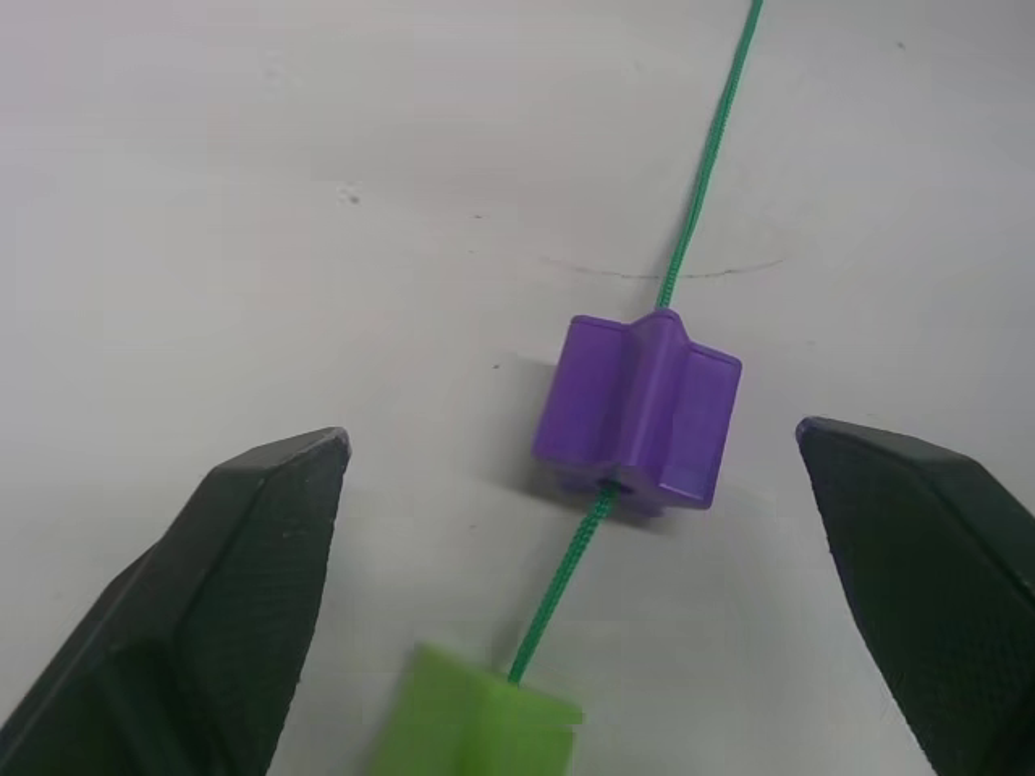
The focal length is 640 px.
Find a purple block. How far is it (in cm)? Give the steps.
Pixel: (637, 411)
Endpoints: (619, 484), (666, 309)
Apparent size = √((666 − 619)² + (484 − 309)²) = 181 px
Actual size ≈ 2.9 cm
Depth = focal length × actual size ÷ apparent size = 640 × 2.9 ÷ 181 = 10.3 cm
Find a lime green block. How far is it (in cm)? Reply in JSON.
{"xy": [461, 723], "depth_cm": 9.1}
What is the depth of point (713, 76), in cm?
15.5
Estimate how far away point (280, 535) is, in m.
0.075
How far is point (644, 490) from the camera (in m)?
0.100
